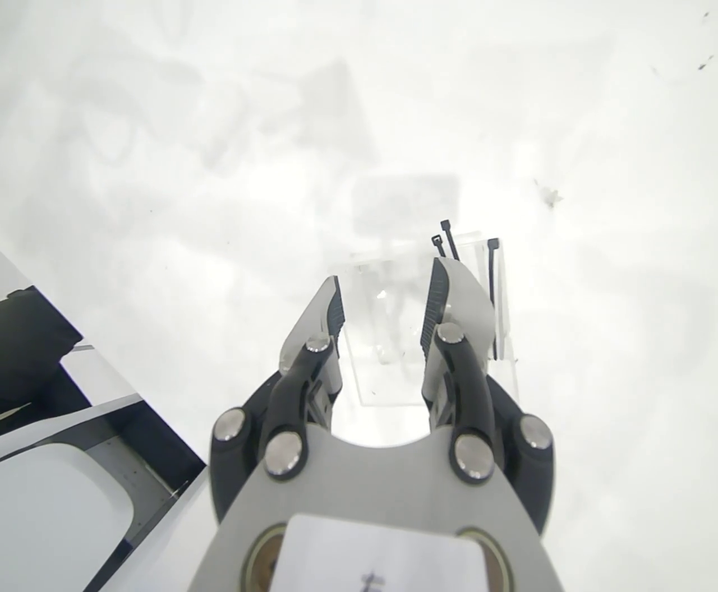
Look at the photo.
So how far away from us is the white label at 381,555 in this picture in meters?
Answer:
0.044
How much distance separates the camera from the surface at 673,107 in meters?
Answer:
0.123
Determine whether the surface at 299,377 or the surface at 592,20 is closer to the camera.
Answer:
surface at 299,377
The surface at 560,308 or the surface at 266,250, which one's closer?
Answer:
surface at 560,308
